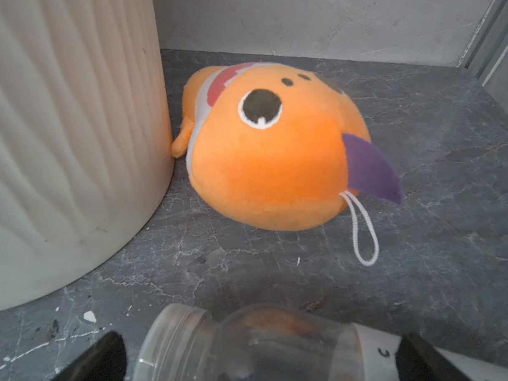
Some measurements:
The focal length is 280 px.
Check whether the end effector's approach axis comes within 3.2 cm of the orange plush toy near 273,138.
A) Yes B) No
B
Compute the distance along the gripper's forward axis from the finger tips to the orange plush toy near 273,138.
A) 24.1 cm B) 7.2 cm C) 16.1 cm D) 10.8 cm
B
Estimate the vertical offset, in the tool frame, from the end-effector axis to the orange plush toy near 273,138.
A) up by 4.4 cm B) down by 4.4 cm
A
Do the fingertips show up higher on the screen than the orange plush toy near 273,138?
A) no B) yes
A
